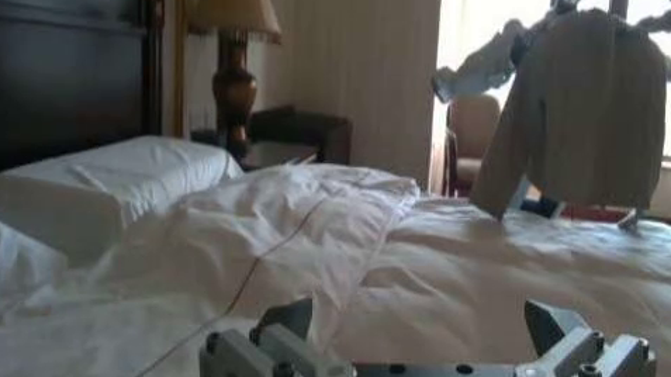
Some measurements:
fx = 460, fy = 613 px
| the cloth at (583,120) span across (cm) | 51 |
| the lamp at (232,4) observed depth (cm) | 207 |
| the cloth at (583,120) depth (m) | 1.46 |
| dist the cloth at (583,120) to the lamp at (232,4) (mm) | 1535 |
